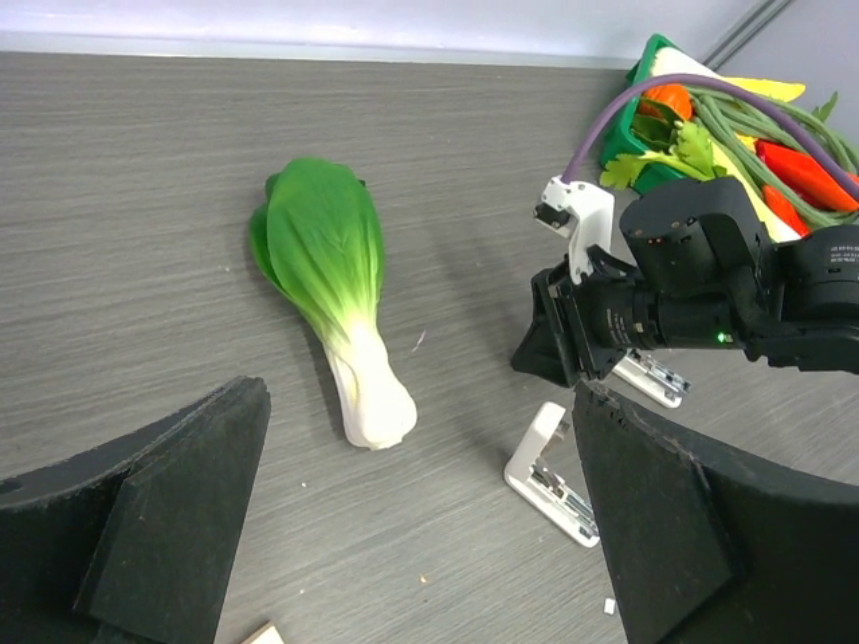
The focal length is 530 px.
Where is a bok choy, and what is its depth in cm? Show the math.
Pixel: (317, 242)
Edge pixels: (300, 158), (357, 446)
Size in the image = √((357 - 300)² + (446 - 158)²) = 294 px
Real size ≈ 23.2 cm
Distance from the camera = focal length · real size / size in the image = 530 · 23.2 / 294 = 41.8 cm
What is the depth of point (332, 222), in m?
0.414
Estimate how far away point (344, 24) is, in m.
0.581
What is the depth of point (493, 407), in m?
0.486
